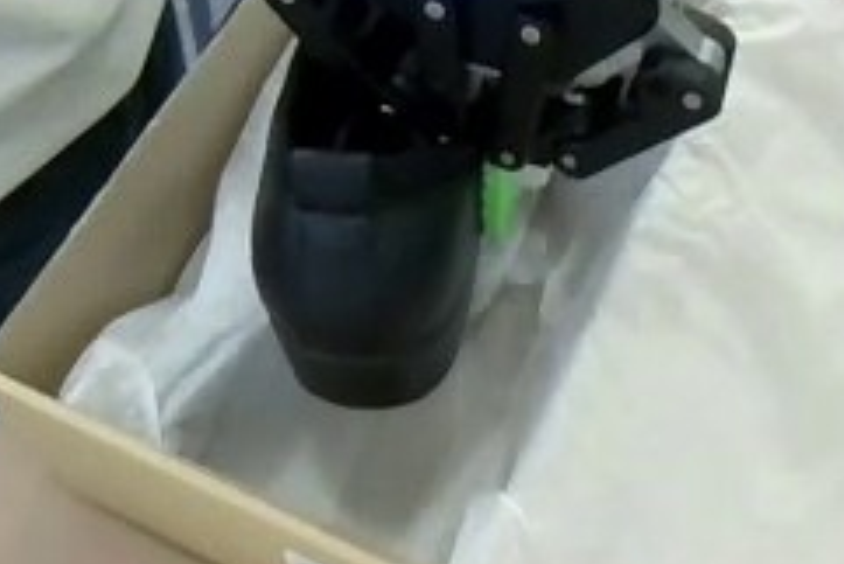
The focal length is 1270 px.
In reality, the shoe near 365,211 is 2.6 inches wide.
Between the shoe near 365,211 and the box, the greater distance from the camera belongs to the box.
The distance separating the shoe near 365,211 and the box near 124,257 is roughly 8.7 inches.
